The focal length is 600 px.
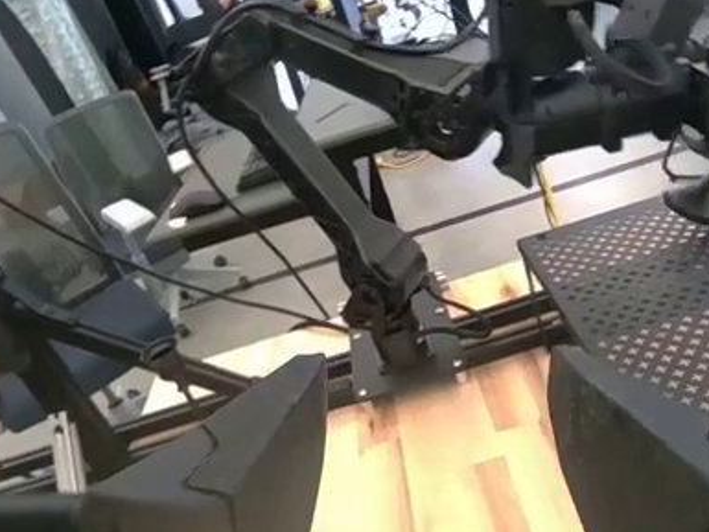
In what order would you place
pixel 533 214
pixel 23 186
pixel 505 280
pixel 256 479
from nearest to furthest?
pixel 256 479, pixel 505 280, pixel 23 186, pixel 533 214

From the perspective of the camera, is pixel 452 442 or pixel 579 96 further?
pixel 452 442

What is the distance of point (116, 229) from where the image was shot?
1.839 m

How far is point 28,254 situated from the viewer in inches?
79.05

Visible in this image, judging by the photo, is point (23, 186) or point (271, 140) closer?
point (271, 140)

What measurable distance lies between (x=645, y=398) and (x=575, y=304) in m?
0.416

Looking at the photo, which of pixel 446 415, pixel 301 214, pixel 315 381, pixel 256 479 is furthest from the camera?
pixel 301 214

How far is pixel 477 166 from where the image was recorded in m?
3.379

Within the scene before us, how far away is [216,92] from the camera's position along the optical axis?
55.8cm

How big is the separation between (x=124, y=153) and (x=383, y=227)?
8.028 ft

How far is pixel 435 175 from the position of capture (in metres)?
3.479

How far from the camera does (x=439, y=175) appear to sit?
345.7cm

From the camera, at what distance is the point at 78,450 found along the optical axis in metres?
0.653

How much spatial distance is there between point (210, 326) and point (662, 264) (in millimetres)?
2439

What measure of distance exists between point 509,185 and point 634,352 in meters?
2.730

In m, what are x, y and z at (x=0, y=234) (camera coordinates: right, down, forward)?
(-1.118, -0.099, 1.949)

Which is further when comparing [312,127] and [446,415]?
[312,127]

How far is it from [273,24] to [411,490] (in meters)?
0.427

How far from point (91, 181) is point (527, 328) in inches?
95.04

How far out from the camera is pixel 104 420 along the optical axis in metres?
0.679

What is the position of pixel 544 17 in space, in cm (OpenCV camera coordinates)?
(11.7, -15.3, 36.1)

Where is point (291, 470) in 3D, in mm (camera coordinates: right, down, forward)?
(-8, 27, 79)

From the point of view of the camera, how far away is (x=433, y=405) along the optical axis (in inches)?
24.74
